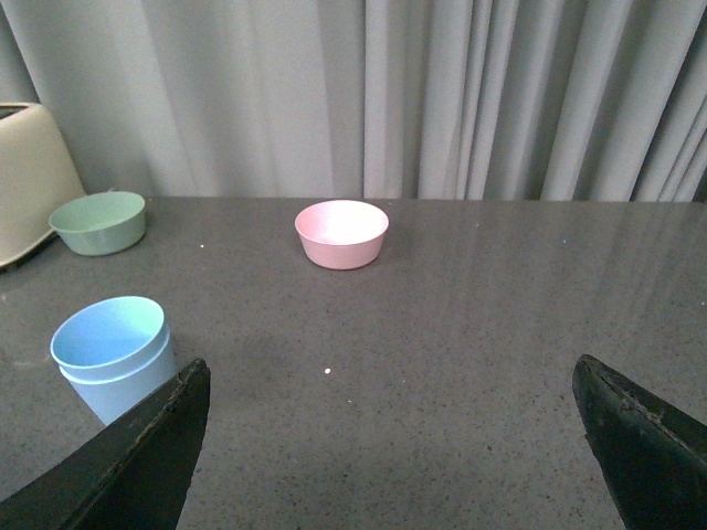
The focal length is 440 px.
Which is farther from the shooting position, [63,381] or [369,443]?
[63,381]

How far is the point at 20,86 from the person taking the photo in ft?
2.118

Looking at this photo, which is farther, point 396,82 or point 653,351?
point 396,82

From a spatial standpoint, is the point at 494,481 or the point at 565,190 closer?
the point at 494,481

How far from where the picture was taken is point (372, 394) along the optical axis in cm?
38.7

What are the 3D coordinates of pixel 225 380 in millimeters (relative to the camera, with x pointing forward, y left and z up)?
(401, 117, -101)

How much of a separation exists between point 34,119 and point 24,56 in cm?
9.7

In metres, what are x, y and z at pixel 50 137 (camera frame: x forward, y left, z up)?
(0.627, 0.437, 0.191)

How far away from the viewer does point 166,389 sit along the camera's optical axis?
0.280ft

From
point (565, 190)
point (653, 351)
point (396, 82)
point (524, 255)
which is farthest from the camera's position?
point (565, 190)

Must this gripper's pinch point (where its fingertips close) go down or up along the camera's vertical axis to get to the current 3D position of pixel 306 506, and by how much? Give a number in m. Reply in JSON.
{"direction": "down", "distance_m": 0.142}

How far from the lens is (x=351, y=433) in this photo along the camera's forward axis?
354 millimetres

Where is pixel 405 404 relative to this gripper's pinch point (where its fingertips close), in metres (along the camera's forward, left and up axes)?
(0.277, -0.037, -0.093)

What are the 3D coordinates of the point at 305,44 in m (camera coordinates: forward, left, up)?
(0.600, 0.066, 0.310)

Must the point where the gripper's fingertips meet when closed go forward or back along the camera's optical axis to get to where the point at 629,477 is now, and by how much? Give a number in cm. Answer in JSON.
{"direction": "back", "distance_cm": 1.8}

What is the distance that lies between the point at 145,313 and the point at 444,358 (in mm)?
270

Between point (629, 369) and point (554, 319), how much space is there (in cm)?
8.6

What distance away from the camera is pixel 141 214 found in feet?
1.977

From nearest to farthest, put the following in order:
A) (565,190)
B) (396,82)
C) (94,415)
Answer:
(94,415) → (396,82) → (565,190)

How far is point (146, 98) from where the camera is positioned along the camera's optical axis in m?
0.647

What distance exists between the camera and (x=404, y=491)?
0.313 meters

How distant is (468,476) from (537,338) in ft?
0.594

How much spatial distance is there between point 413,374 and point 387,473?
0.101m

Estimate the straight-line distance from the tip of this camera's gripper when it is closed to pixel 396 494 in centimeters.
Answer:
25.4

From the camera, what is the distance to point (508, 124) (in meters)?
0.672

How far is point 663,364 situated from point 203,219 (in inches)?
23.78

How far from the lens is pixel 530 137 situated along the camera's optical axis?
2.231 feet
